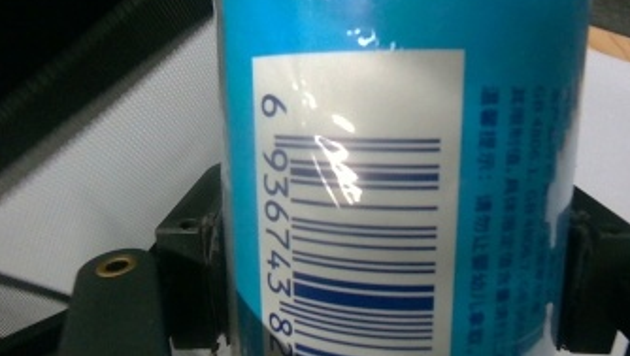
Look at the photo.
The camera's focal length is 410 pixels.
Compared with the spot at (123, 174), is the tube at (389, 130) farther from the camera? no
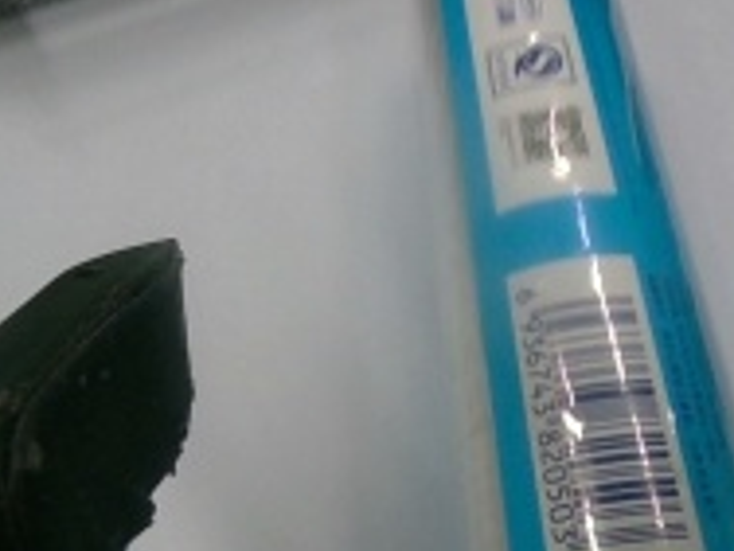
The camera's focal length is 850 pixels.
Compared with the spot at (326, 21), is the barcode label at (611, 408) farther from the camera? no
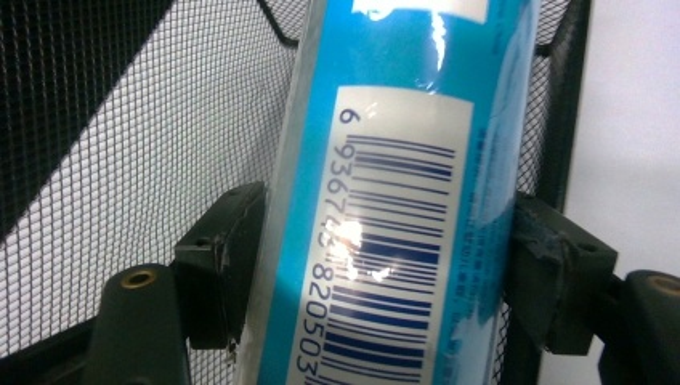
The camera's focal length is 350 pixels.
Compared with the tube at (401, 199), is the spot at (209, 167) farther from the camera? yes
